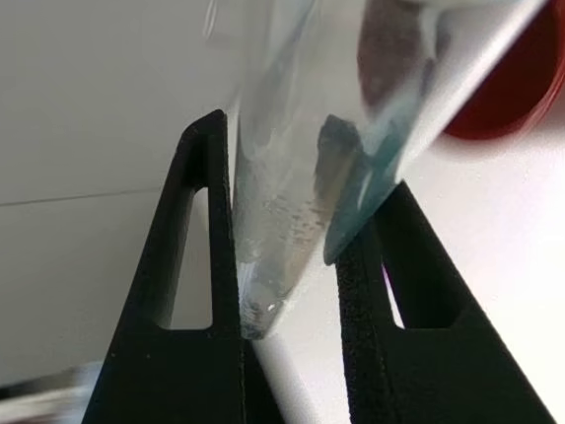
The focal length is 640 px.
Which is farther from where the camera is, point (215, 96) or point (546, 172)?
point (215, 96)

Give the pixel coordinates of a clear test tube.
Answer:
[309, 129]

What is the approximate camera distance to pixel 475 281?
364mm

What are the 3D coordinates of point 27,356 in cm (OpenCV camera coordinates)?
(-32.7, 18.4, 80.4)

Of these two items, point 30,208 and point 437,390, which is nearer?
point 437,390

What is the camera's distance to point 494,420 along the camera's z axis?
7.4 cm

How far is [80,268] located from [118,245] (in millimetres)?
51

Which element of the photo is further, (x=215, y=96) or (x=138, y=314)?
(x=215, y=96)

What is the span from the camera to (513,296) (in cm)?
34.7

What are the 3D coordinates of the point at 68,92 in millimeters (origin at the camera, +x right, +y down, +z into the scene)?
(-157, -88, 448)

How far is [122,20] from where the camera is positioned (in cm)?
41.4

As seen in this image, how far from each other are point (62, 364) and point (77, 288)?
0.213 metres

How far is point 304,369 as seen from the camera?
0.496 meters

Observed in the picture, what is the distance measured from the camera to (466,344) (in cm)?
8.2

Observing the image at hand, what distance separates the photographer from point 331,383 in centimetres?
47.2

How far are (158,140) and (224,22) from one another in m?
0.134

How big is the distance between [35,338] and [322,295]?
1.501 feet

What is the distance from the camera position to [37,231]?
1.912 feet
